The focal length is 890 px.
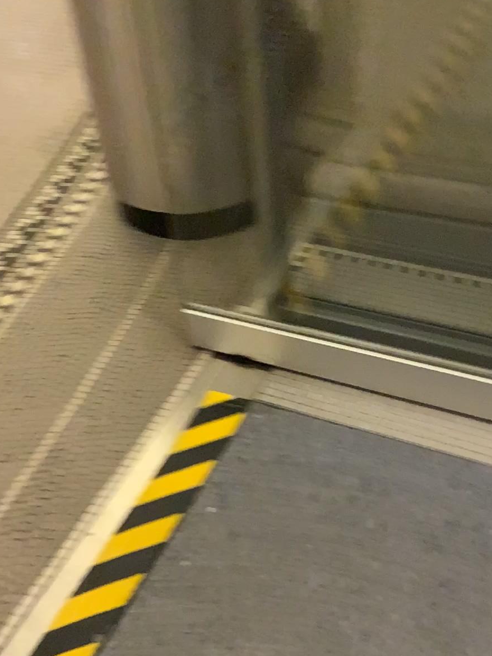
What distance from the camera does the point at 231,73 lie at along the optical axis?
2.11 meters

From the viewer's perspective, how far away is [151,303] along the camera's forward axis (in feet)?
7.30

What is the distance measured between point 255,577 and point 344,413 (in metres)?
0.43

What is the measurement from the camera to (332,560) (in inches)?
62.9

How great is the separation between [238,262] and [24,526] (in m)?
0.94

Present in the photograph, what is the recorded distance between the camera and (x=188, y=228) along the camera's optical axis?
2.47 metres

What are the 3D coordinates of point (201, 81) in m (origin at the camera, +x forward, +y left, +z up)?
(2.12, 0.11, 0.59)

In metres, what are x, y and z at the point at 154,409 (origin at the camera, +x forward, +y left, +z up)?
(1.94, 0.20, -0.18)

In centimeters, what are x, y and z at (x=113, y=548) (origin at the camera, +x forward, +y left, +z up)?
(165, 25, -41)

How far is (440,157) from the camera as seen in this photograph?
2157 mm

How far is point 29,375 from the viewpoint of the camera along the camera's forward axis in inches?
80.4

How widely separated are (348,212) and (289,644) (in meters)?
1.23

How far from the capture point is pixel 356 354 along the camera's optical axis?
75.1 inches

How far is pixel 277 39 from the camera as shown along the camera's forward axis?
2111 mm

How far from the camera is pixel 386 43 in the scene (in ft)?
7.19
